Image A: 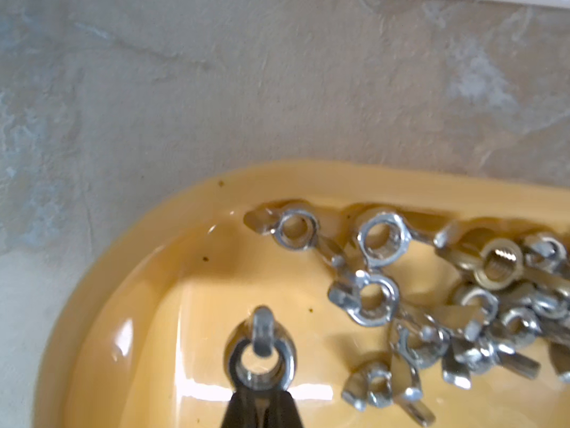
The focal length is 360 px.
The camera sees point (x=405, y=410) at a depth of 13.0 centimetres.
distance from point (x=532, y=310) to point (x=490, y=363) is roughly 2.4 centimetres
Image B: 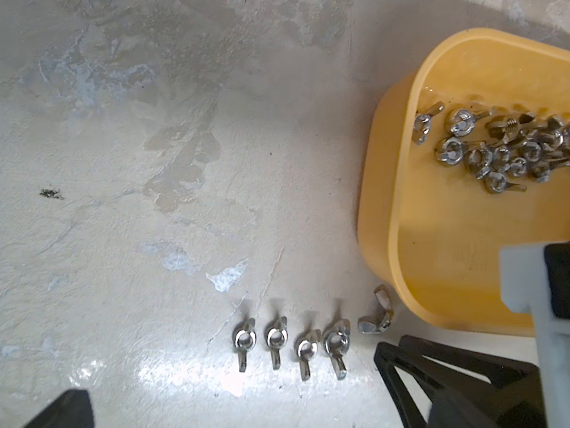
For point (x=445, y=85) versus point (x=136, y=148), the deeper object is point (x=445, y=85).
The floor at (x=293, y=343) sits 26.2 centimetres from the camera.
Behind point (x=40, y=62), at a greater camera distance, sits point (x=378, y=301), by 7.0 centimetres.
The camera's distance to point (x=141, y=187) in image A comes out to 12.0 centimetres.
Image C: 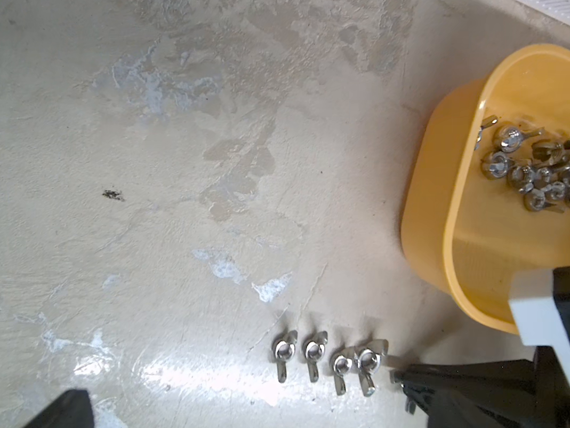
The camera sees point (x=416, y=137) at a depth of 28.1 centimetres.
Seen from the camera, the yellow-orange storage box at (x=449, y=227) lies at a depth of 21.0 centimetres.
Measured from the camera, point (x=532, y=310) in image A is 13.8 centimetres away.
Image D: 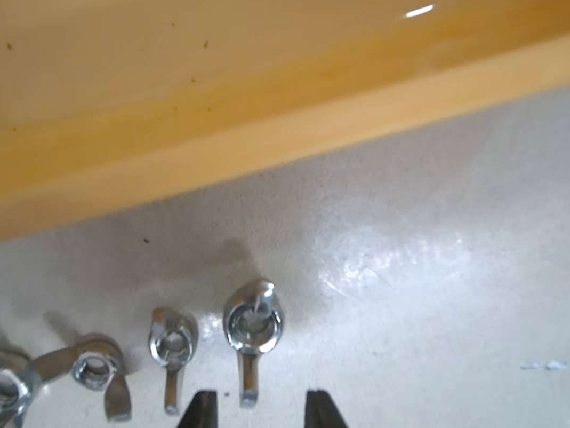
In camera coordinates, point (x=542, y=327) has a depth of 12.9 centimetres.
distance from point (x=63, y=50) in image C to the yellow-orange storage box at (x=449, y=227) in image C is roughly 25.2 centimetres
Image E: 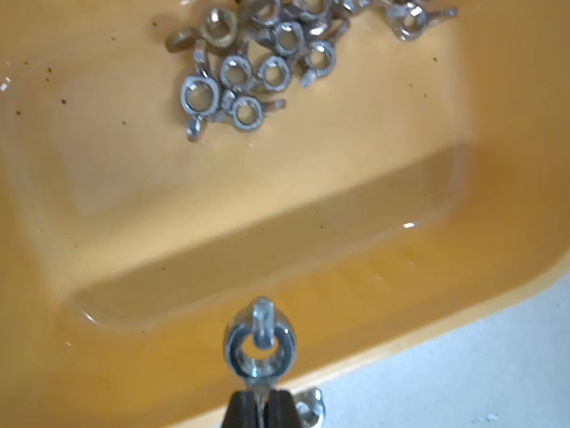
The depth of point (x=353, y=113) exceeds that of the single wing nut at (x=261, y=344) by 7.8 centimetres.
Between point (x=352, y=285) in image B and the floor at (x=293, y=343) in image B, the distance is 5.9 centimetres.
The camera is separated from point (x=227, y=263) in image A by 12.5 centimetres.
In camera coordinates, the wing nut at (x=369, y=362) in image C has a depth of 27.6 centimetres.
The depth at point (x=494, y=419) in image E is 21.9 centimetres.
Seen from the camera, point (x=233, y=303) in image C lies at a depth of 25.0 centimetres.
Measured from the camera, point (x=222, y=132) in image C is 24.2 centimetres away.
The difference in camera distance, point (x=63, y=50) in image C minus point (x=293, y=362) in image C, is -5.1 centimetres.
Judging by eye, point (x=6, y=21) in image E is 13.2 centimetres from the camera.
